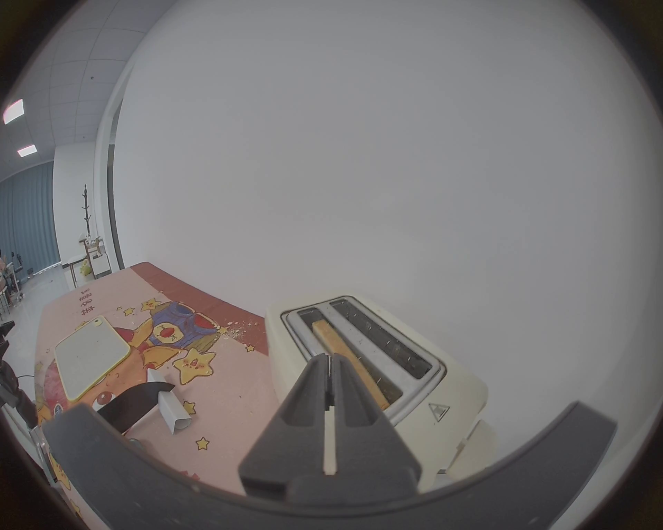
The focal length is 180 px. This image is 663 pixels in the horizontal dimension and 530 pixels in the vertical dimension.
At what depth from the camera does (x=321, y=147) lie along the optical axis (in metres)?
0.25

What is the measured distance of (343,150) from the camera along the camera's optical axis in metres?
0.24

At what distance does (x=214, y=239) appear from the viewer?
39.6 centimetres

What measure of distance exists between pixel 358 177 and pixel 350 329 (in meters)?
0.21

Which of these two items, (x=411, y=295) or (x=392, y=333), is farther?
(x=411, y=295)

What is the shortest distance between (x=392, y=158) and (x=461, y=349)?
34.6cm

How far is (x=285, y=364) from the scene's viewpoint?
135 mm

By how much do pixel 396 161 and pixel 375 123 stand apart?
0.07 meters

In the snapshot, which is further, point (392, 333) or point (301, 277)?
point (301, 277)

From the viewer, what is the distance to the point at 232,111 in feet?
0.93

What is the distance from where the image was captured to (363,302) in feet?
0.74

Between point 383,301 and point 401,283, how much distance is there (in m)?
0.04

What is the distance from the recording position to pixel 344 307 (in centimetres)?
21.0

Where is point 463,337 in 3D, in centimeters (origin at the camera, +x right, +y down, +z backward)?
(23.4, 12.9, -25.8)

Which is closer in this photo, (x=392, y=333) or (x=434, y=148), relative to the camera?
(x=392, y=333)

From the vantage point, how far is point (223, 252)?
395mm

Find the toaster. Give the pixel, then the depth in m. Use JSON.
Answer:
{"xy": [414, 407], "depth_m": 0.094}

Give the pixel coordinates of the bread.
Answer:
(345, 351)

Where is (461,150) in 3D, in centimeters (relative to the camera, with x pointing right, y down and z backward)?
(18.1, -16.0, -18.8)
